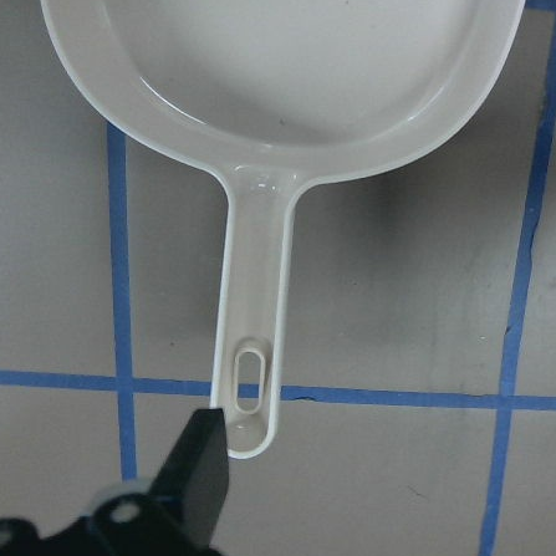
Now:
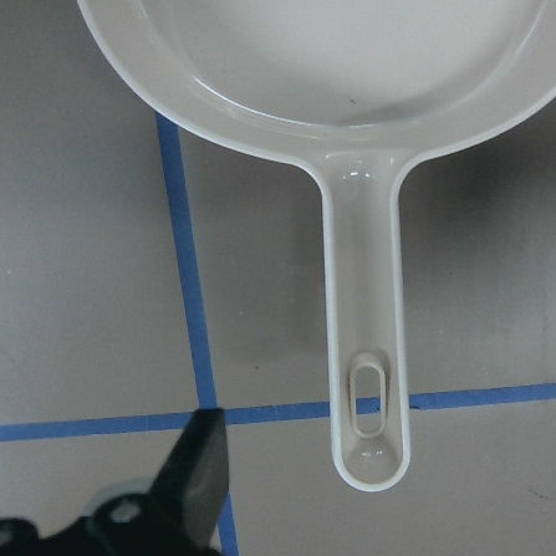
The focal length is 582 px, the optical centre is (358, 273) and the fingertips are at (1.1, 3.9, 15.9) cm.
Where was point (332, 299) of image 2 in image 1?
[225, 291]
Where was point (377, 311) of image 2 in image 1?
[265, 306]
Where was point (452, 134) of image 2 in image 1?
[349, 164]
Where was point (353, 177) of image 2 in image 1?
[261, 188]
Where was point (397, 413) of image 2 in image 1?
[269, 394]
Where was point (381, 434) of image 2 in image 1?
[257, 412]
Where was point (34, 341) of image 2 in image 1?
out of view
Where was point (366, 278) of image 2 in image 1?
[259, 276]
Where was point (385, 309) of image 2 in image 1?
[273, 305]
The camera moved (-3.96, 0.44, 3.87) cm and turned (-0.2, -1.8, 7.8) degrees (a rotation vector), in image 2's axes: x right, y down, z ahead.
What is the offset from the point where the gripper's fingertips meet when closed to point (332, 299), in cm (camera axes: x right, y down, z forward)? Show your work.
Match in image 1: (225, 291)
Lens distortion: small
Without the rotation = (225, 291) rotated by (0.2, 1.8, -7.8) degrees = (248, 305)
Parallax in x = 248 - 332 = -84 px
Pixels from centre = 248 - 358 = -110 px
Depth = (focal length × move right - pixels from centre × move ahead) / parallax = (582 × (-3.96) - (-110) × 3.87) / (-84) = (-2304.72 - (-425.7)) / (-84) = -1879.02 / (-84) = 22.4 cm
Right of the camera = (x - centre x) × depth / focal length = (332 - 358) × 22.4 / 582 = -1.0 cm
Down from the camera = (y - centre y) × depth / focal length = (299 - 273) × 22.4 / 582 = 1.0 cm
Offset = (right, down, depth) - fingertips = (-1.0, 1.0, 22.4) - (1.1, 3.9, 15.9) = (-2.1, -2.9, 6.5) cm
Between the fingers? no
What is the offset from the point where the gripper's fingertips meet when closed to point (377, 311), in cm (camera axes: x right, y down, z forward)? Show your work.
Match in image 1: (265, 306)
Lens distortion: small
Without the rotation = (265, 306) rotated by (0.2, 1.8, -7.8) degrees = (289, 315)
Parallax in x = 289 - 377 = -88 px
Pixels from centre = 289 - 358 = -69 px
Depth = (focal length × move right - pixels from centre × move ahead) / parallax = (582 × (-3.96) - (-69) × 3.87) / (-88) = (-2304.72 - (-267.03)) / (-88) = -2037.69 / (-88) = 23.2 cm
Right of the camera = (x - centre x) × depth / focal length = (377 - 358) × 23.2 / 582 = 0.8 cm
Down from the camera = (y - centre y) × depth / focal length = (311 - 273) × 23.2 / 582 = 1.5 cm
Offset = (right, down, depth) - fingertips = (0.8, 1.5, 23.2) - (1.1, 3.9, 15.9) = (-0.3, -2.4, 7.3) cm
Between the fingers? no
